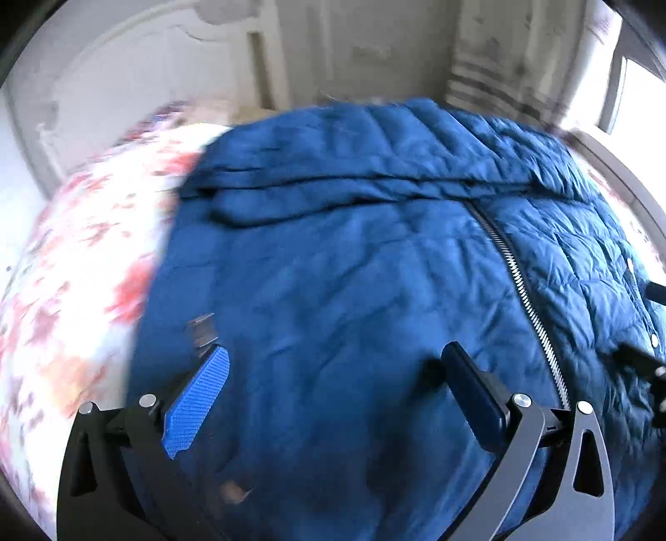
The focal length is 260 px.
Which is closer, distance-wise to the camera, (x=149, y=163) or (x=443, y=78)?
(x=149, y=163)

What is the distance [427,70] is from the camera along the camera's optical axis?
759 millimetres

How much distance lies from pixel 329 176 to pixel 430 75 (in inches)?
41.99

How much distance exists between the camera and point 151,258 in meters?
0.207

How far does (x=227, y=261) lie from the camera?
0.160 m

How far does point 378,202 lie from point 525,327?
0.131 m

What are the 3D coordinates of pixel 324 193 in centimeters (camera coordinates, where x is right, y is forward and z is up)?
(-0.5, 17.3, 5.6)

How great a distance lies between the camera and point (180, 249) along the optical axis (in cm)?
16.8

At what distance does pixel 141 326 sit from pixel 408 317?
16.6cm

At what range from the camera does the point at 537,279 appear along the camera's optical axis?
12.3cm

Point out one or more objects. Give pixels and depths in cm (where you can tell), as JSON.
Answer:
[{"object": "white headboard", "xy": [104, 95]}, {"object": "large blue quilted jacket", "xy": [353, 258], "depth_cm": 15.2}]

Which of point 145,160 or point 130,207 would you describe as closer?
point 130,207

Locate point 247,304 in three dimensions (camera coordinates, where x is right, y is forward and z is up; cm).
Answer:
(-4.8, 13.8, -1.7)

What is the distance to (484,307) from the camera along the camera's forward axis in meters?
0.123

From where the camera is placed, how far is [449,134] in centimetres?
18.6

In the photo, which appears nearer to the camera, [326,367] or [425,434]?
[425,434]

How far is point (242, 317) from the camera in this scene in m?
0.134

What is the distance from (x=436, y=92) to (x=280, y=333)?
119.4 cm
